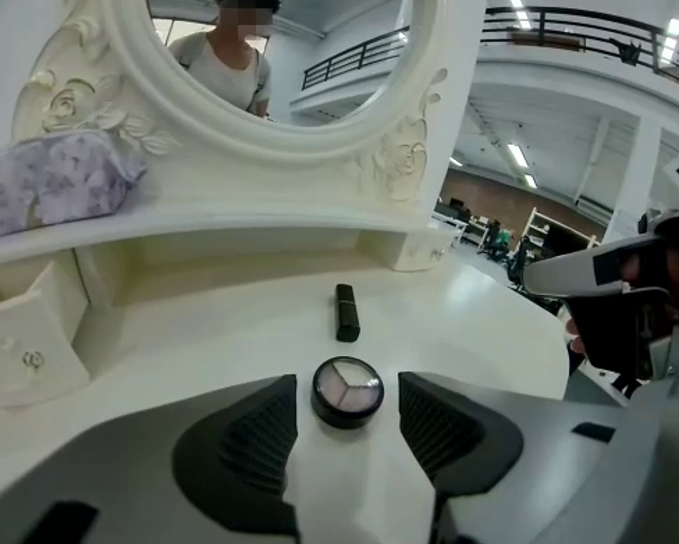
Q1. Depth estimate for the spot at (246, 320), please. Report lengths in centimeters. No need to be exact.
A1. 19 cm

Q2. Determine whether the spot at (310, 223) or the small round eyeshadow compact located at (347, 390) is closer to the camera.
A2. The small round eyeshadow compact located at (347, 390)

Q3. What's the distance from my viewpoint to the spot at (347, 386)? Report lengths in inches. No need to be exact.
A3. 5 in

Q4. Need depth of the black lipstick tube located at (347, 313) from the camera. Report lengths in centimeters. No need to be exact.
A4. 19 cm

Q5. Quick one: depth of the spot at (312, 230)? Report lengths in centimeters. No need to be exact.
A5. 34 cm

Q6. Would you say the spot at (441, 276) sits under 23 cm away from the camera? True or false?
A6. False

